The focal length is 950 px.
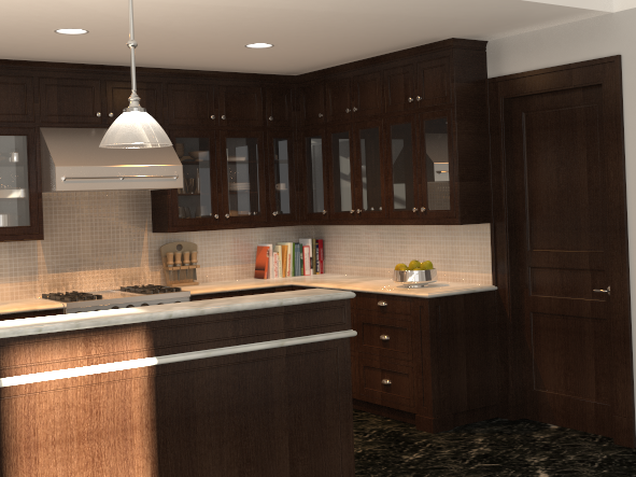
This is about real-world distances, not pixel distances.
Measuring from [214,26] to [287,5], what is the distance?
0.70 meters

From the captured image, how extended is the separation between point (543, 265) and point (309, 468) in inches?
97.8

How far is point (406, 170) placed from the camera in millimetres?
6781

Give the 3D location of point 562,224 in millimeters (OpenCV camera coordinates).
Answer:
(1586, -90, 6077)

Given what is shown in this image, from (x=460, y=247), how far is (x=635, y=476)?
7.35 ft

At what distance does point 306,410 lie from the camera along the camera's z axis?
4.46 meters

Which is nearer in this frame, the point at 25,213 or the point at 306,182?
the point at 25,213

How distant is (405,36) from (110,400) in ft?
10.7

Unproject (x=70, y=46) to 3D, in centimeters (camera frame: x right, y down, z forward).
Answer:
(-159, -124, 621)

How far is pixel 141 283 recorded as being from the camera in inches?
297

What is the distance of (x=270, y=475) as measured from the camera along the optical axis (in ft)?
14.3

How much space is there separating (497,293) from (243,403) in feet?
8.91

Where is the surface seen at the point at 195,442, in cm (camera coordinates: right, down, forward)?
(-52, 87, 416)

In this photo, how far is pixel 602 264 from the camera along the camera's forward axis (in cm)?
580

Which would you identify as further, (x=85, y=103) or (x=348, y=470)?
(x=85, y=103)

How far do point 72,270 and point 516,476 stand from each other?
373 centimetres

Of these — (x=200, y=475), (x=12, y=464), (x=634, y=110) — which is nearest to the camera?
(x=12, y=464)

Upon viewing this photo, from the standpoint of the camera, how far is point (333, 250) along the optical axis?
26.8 ft

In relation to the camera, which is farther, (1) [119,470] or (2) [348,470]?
(2) [348,470]

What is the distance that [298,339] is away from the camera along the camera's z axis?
4409mm

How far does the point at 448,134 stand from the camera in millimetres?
6369

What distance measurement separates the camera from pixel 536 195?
626cm

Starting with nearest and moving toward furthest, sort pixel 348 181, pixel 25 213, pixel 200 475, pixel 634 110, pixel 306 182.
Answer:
pixel 200 475 → pixel 634 110 → pixel 25 213 → pixel 348 181 → pixel 306 182
